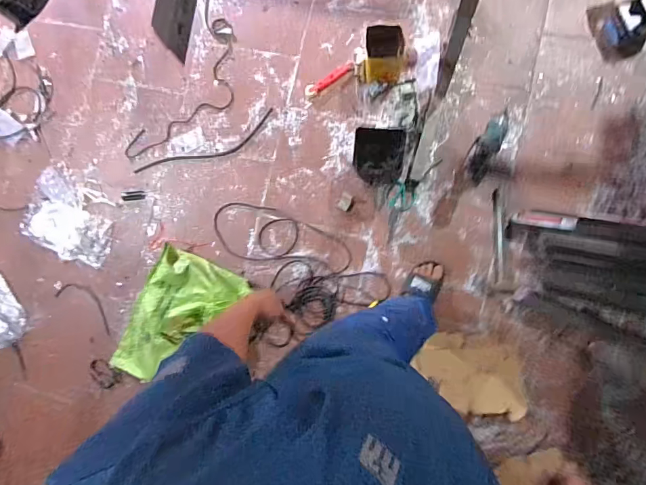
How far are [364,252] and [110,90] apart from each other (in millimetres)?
1155

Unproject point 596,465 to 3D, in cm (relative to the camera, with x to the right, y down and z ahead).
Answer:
(83.5, 68.0, 127.5)

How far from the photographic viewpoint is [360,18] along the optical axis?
4.911ft

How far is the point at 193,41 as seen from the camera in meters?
1.561

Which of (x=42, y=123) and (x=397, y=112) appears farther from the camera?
(x=42, y=123)

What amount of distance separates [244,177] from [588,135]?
1.147m

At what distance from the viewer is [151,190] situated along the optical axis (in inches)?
60.78

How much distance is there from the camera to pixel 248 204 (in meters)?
1.492

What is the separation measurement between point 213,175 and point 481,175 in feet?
3.018

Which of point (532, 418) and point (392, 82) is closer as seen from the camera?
point (532, 418)

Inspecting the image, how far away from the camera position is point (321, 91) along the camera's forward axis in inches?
58.17

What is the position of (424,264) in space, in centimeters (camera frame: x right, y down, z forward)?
(32.5, 7.1, 134.0)

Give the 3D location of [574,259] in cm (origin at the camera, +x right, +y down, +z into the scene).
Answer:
(77.9, 5.1, 129.3)

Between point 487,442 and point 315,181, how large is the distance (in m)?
1.009

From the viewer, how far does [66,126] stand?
5.269ft

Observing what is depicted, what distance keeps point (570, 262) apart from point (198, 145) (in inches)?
51.85

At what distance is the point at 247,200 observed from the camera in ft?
4.900

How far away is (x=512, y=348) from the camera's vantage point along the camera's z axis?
1323 millimetres

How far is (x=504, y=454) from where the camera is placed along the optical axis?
1.304 m

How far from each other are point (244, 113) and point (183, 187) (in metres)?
0.353

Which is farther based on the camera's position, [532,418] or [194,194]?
[194,194]
